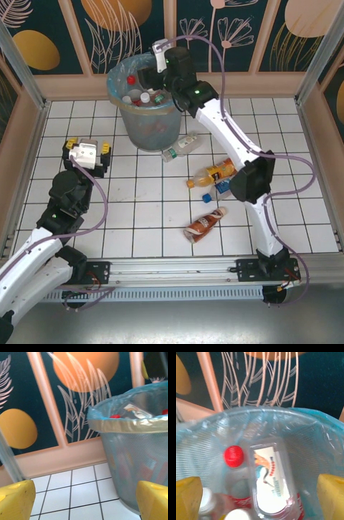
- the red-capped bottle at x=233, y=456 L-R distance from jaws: left 3.3 cm
